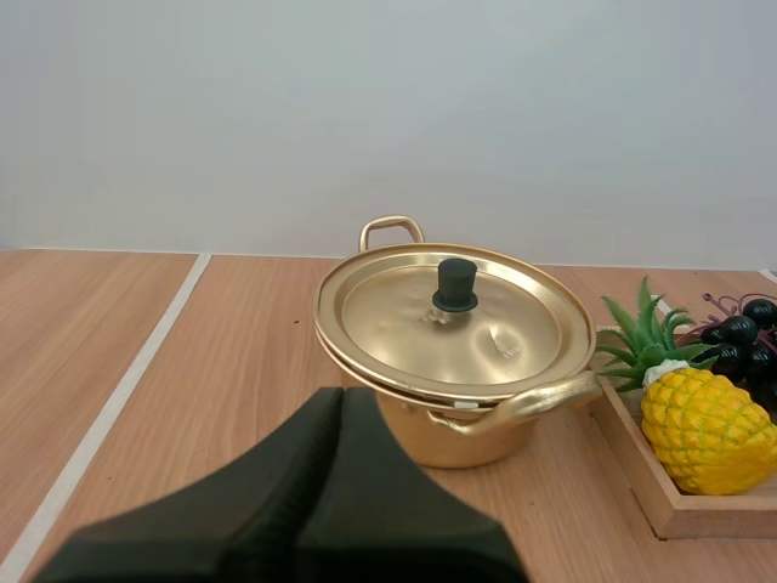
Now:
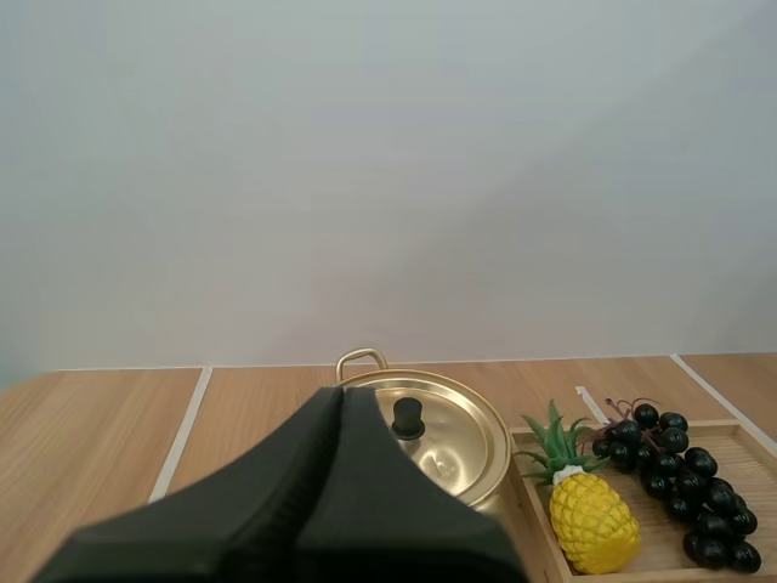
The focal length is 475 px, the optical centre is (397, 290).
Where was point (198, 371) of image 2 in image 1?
[194, 256]
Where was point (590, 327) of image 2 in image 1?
[668, 228]
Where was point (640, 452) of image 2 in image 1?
[755, 356]
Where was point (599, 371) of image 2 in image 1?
[674, 281]
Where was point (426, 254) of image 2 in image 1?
[477, 116]
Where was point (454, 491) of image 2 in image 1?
[522, 373]
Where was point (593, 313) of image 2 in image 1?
[673, 210]
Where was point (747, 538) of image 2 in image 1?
out of view
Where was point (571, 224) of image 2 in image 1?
[663, 83]
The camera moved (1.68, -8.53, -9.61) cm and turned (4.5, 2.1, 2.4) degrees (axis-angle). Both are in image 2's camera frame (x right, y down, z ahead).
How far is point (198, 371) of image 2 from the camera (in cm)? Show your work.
Match in image 1: (194, 256)
Lens distortion: small
Without the rotation = (194, 256) rotated by (-4.5, -2.1, -2.4) degrees = (173, 302)
Shift in y = 302 - 371 = -69 px
Pixels from centre = 302 - 290 = 12 px
Depth = (focal length * move down - pixels from centre * move ahead) / shift = (475 * (-8.53) - 12 * (-9.61)) / (-69) = (-4051.75 - (-115.32)) / (-69) = -3936.43 / (-69) = 57.0 cm
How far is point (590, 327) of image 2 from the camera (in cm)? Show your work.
Match in image 1: (668, 228)
Lens distortion: small
Without the rotation = (668, 228) rotated by (-4.5, -2.1, -2.4) degrees = (641, 256)
Shift in y = 256 - 327 = -71 px
Pixels from centre = 256 - 290 = -34 px
Depth = (focal length * move down - pixels from centre * move ahead) / shift = (475 * (-8.53) - (-34) * (-9.61)) / (-71) = (-4051.75 - 326.74) / (-71) = -4378.49 / (-71) = 61.7 cm
